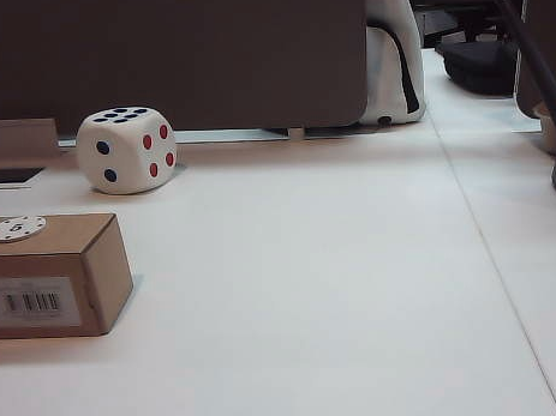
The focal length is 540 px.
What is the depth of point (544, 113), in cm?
68.9
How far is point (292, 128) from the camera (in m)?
0.769
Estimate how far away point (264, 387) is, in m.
0.336
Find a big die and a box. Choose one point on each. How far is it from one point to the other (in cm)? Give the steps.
Big die: at (125, 145), depth ≈ 59.1 cm
Box: at (55, 283), depth ≈ 37.1 cm
Gap in the image plane ≈ 13.0 cm
Depth gap = 59.1 - 37.1 = 22.0 cm
Straight-line distance = √(gap in the image plane² + depth gap²) = √(13.0² + 22.0²) = 25.6 cm
